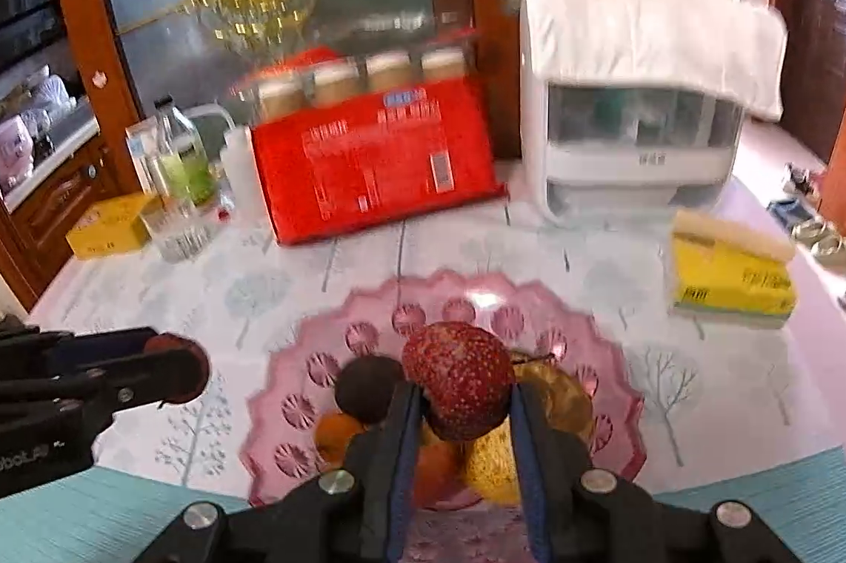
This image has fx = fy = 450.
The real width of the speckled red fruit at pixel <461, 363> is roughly 2.4 centimetres.
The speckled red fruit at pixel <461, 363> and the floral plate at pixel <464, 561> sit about 20.2 centimetres from each other.
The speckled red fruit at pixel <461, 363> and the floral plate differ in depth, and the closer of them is the speckled red fruit.
